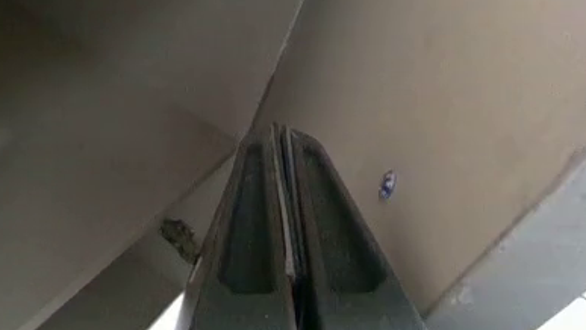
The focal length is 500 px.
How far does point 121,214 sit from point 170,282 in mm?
283

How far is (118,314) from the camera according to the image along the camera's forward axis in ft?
1.95

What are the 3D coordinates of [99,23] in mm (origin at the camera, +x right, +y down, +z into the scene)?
(-208, -152, 511)

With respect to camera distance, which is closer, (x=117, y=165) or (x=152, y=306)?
(x=117, y=165)

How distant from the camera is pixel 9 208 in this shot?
346mm

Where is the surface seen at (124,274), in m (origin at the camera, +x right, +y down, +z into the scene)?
(-0.226, 0.147, 0.641)

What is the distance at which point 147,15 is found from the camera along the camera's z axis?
19.06 inches

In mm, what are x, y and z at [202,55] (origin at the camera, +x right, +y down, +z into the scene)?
(-90, -108, 481)

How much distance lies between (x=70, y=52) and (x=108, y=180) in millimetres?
198

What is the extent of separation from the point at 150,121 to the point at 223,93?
0.258 ft

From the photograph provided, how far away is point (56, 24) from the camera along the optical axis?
530mm

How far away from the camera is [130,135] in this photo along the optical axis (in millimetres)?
459

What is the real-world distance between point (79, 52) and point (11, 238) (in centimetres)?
26.7

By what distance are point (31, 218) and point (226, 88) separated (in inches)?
8.76

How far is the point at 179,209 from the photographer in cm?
57.3

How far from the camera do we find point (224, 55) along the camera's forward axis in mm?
472

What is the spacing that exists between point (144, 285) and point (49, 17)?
352 millimetres

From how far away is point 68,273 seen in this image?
327mm

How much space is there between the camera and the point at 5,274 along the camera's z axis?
0.31m
